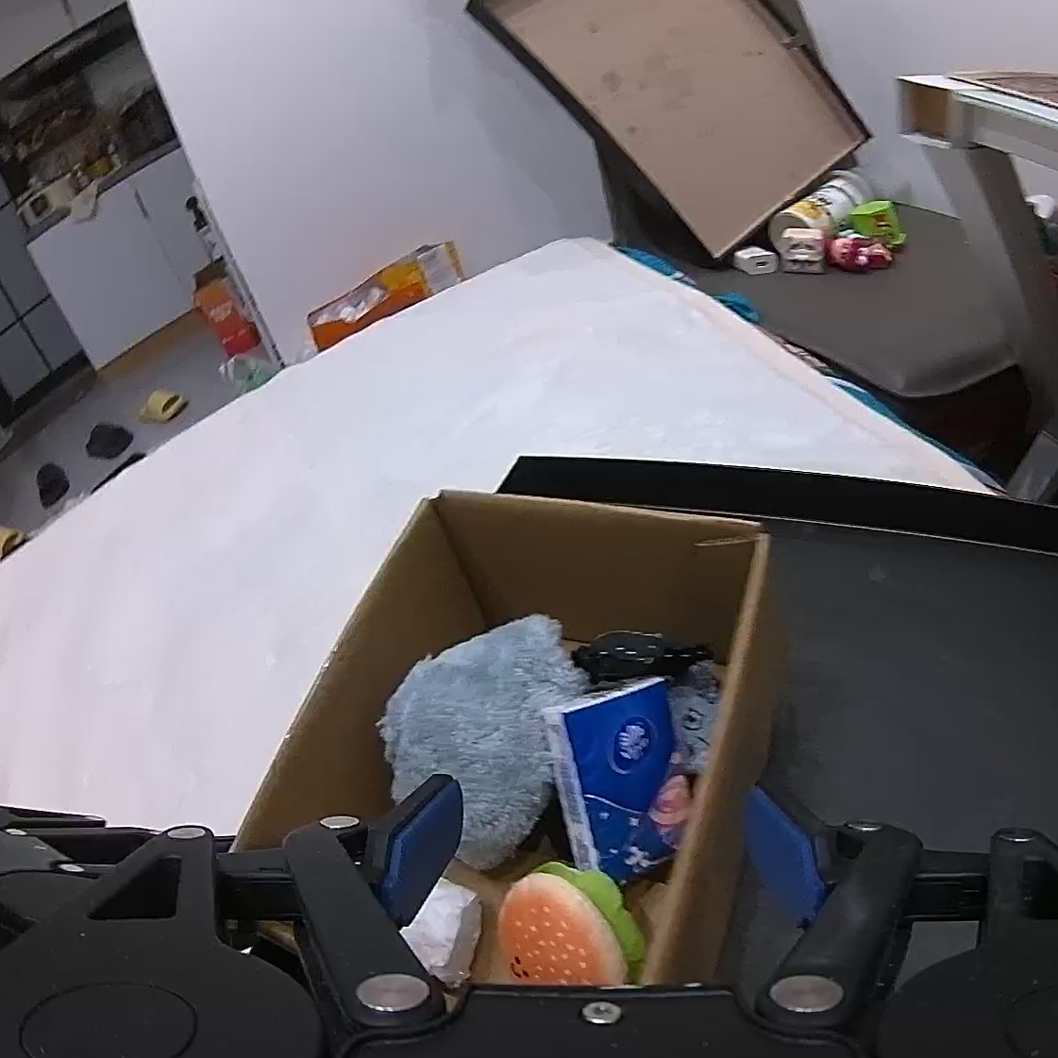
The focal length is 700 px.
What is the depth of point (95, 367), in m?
2.069
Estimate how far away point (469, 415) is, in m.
0.536
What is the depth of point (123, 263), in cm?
188.3
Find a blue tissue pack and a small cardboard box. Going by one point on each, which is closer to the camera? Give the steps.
Blue tissue pack: pixel (612, 746), depth ≈ 25.3 cm
Small cardboard box: pixel (476, 562), depth ≈ 33.8 cm
Comparison: 25.3 < 33.8
Closer to the camera: blue tissue pack
